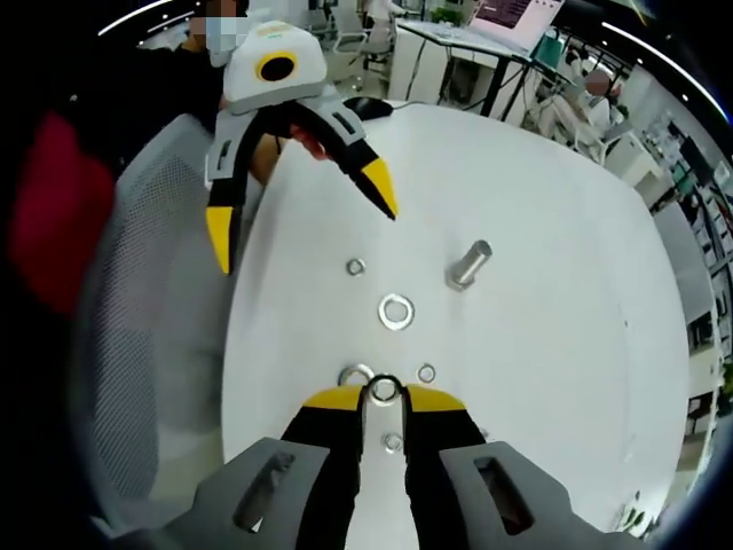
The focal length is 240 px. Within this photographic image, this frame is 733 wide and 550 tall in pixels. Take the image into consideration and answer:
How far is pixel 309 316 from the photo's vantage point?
0.23 metres

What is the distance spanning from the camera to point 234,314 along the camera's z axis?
0.22 metres

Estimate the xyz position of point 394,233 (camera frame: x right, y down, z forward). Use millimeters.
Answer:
(21, -53, 273)

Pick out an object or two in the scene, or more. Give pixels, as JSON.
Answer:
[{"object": "washer", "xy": [386, 384]}]

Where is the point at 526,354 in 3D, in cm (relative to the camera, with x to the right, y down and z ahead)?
(16.7, 8.3, 22.4)

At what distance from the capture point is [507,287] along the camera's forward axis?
0.26 meters

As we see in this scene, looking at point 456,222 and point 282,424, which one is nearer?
point 282,424

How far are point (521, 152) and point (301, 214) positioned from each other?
0.44 meters

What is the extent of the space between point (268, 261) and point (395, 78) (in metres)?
2.02

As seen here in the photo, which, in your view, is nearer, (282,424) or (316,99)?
(316,99)

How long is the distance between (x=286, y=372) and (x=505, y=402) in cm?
22.1

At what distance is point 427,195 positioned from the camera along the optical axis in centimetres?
30.0

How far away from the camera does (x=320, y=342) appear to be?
0.22 meters

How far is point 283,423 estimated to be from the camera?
7.32 inches

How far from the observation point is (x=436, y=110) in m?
0.41

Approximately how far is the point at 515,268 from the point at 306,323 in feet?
0.82

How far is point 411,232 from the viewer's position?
27.5cm

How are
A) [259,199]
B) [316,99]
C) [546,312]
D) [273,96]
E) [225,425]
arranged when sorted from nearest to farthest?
1. [273,96]
2. [316,99]
3. [225,425]
4. [546,312]
5. [259,199]
